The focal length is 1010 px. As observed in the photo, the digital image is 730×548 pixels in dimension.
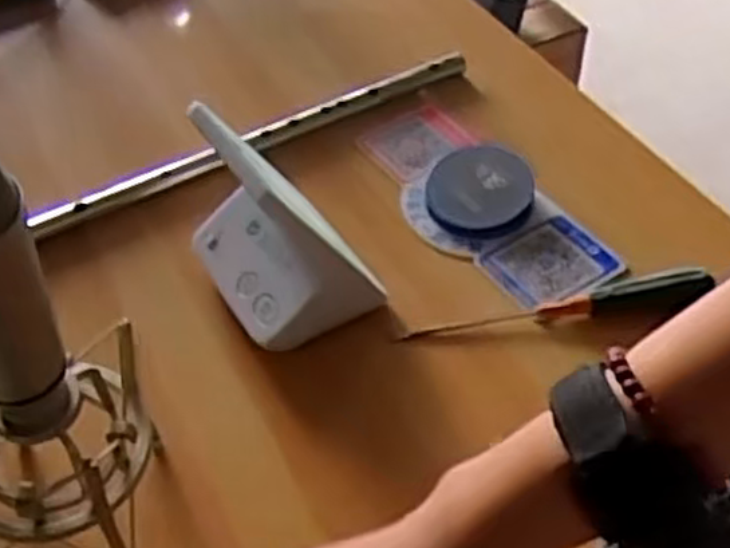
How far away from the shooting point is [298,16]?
980mm

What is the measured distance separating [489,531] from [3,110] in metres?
0.653

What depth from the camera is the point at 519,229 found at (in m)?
0.730

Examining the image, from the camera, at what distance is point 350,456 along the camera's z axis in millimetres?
635

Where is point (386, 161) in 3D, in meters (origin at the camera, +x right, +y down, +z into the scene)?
(0.017, -0.089, 0.792)

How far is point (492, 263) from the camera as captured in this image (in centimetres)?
71.6

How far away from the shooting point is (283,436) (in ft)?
2.070

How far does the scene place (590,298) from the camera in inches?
26.96

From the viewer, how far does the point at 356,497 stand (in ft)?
2.046

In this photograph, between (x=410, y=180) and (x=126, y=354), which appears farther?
(x=410, y=180)

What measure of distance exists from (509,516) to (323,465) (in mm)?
293

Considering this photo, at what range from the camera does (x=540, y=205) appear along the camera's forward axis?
74.4cm

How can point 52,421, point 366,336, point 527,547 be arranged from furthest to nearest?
point 366,336
point 52,421
point 527,547

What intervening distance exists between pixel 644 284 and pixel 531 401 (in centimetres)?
11.2

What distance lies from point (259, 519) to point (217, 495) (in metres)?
0.029

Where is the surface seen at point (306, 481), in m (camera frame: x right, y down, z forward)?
(-0.036, 0.126, 0.622)

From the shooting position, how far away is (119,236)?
2.403ft

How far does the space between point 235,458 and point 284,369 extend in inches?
2.56

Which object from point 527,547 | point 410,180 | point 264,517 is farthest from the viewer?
point 410,180

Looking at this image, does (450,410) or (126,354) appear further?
(450,410)

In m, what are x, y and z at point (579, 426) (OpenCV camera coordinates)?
(0.069, 0.049, 0.332)

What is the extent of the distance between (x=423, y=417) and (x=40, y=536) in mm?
251

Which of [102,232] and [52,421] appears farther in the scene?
[102,232]
